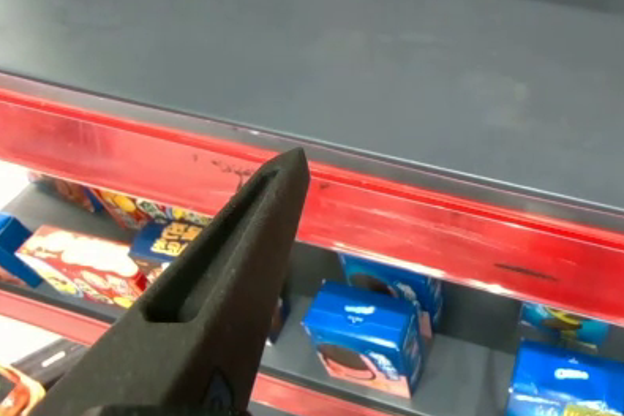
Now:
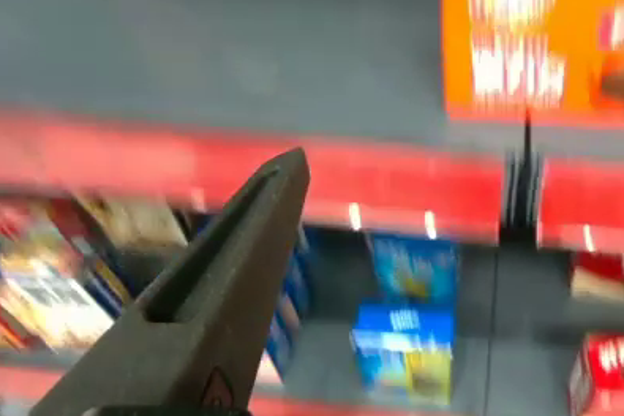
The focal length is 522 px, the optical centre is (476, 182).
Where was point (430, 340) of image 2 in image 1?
[599, 396]
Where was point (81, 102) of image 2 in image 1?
[308, 129]
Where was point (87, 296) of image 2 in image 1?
hidden
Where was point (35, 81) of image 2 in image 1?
[252, 95]
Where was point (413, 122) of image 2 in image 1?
out of view
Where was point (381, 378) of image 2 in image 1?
out of view
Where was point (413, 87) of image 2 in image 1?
out of view
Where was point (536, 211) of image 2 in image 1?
out of view
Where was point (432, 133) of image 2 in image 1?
out of view
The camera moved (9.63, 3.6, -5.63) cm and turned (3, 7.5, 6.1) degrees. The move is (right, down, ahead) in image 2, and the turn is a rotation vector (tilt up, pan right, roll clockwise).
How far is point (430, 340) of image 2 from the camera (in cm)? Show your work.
In image 1: (599, 396)
Lens distortion: small
With the camera's turn undone = (599, 396) rotated by (-3, -7.5, -6.1) degrees = (554, 412)
Shift in x = 554 - 430 = 124 px
Pixels from centre = 554 - 476 = 78 px
Depth = (focal length · move right - pixels from centre · move ahead) / shift = (522 · 9.63 - 78 · (-5.63)) / 124 = (5026.86 - (-439.14)) / 124 = 5466 / 124 = 44.1 cm
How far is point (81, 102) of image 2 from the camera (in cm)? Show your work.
In image 1: (308, 129)
Lens distortion: small
With the camera's turn undone = (308, 129) rotated by (-3, -7.5, -6.1) degrees = (226, 177)
Shift in x = 226 - 81 = 145 px
Pixels from centre = 226 - 476 = -250 px
Depth = (focal length · move right - pixels from centre · move ahead) / shift = (522 · 9.63 - (-250) · (-5.63)) / 145 = (5026.86 - 1407.5) / 145 = 3619.36 / 145 = 25.0 cm
